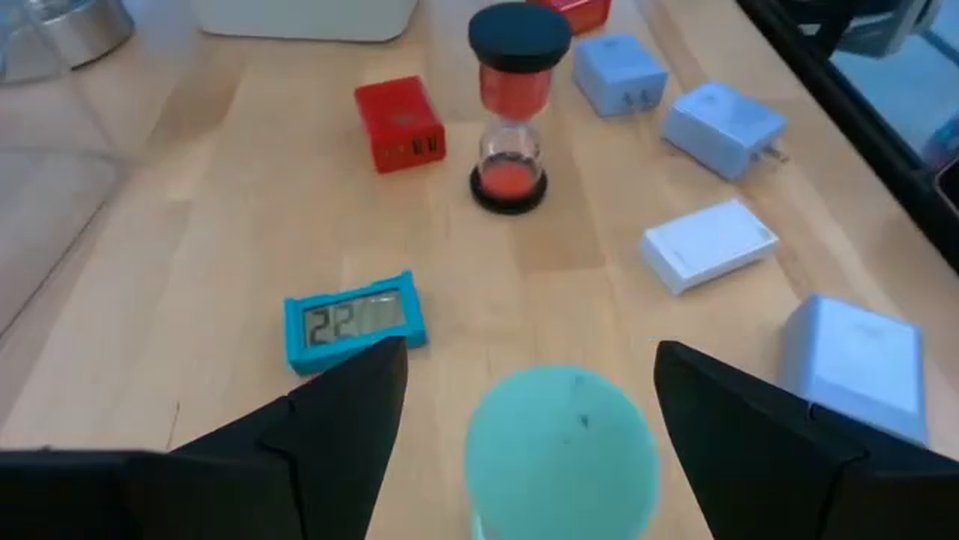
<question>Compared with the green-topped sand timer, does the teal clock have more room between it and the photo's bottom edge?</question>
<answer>Yes</answer>
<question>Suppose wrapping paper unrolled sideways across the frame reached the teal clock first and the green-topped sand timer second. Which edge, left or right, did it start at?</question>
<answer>Left</answer>
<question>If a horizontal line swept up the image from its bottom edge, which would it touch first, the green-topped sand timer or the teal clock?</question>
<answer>The green-topped sand timer</answer>
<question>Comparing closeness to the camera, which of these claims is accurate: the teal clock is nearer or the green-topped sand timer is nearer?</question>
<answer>The green-topped sand timer is nearer</answer>
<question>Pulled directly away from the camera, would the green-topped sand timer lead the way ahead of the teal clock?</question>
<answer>No</answer>
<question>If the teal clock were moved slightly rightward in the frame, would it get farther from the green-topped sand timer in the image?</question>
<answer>No</answer>
